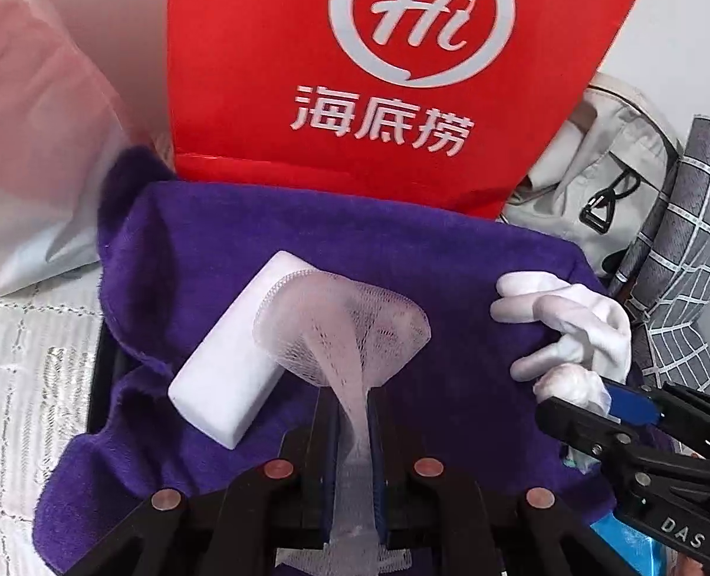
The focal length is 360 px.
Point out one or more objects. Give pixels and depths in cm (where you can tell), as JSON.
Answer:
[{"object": "red paper bag", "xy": [390, 44], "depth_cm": 13.8}, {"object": "white sponge", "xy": [229, 368], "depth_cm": 12.2}, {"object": "mesh net", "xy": [341, 336]}, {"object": "purple towel", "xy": [462, 274], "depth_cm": 24.5}]

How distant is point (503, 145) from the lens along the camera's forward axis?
0.194m

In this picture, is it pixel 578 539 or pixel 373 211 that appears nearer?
pixel 578 539

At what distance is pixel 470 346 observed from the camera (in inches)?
8.63

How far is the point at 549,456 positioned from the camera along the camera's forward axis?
186mm

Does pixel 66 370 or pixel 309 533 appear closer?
pixel 309 533

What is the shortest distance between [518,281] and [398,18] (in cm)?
18.3

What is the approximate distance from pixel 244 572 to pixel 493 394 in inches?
7.51

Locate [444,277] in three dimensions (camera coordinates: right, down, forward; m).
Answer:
(0.061, -0.007, 0.241)

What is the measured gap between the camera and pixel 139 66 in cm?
19.5

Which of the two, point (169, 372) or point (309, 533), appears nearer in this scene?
point (309, 533)

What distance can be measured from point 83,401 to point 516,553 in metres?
0.193

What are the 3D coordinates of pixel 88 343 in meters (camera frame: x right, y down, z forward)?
(-0.144, 0.028, 0.156)

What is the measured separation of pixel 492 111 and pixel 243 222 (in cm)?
15.4

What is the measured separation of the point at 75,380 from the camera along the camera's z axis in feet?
0.469

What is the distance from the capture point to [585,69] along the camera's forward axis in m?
0.147

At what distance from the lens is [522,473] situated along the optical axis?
17.6 centimetres

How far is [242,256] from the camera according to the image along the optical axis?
0.201 m
